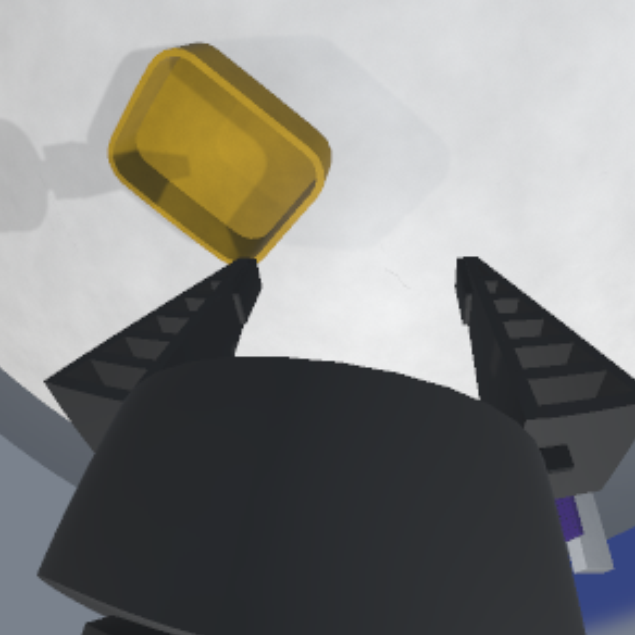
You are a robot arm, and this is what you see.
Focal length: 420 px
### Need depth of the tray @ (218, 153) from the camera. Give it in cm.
~23.5 centimeters.

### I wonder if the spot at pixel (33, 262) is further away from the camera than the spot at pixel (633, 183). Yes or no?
Yes.

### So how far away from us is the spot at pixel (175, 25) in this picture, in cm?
~18.9 centimeters.

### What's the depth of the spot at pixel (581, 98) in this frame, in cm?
~17.8 centimeters.

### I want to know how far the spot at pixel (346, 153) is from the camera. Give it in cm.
~22.6 centimeters.

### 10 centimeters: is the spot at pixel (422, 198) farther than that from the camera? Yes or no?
Yes.

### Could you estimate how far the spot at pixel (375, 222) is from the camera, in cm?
~25.4 centimeters.

